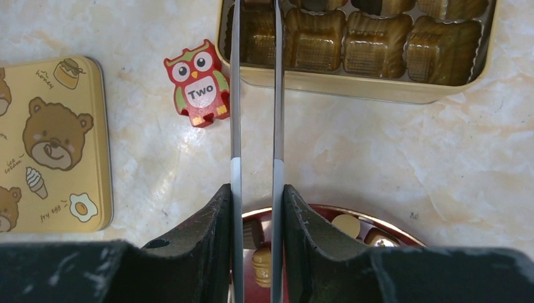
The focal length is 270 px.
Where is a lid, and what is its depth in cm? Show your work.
Location: (51, 139)
Endpoints: (56, 59), (56, 231)
Span in the image = 231 - 59 = 172 px
Real span ~ 18.0 cm
Distance = focal length * real span / span in the image = 270 * 18.0 / 172 = 28.3 cm
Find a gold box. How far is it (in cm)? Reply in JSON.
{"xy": [378, 44], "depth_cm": 22.1}
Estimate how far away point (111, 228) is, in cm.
28.7
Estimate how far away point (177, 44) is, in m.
0.267
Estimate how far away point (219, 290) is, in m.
0.081
